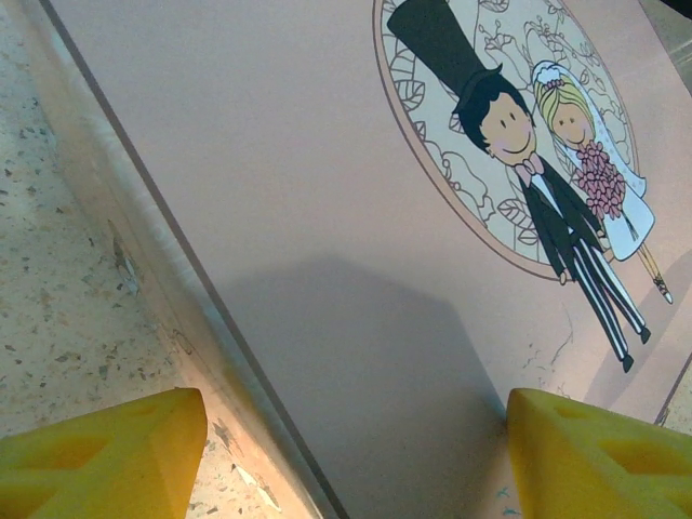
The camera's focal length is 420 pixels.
To line up on the cartoon couple, the camera view shows the gripper should go up.
The left-right offset of the cartoon couple with respect to the end effector is four centimetres right.
From the lens, the cartoon couple is about twelve centimetres away.
